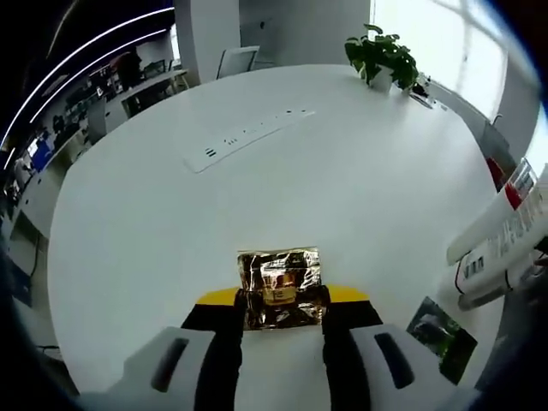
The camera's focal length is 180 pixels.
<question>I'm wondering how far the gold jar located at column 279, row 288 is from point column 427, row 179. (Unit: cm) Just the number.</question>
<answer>31.0</answer>
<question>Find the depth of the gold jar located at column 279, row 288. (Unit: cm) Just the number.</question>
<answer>11.2</answer>
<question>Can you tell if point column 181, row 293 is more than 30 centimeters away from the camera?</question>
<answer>No</answer>
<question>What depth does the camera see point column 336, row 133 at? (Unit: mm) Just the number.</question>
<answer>308</answer>
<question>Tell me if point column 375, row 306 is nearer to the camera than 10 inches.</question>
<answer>Yes</answer>
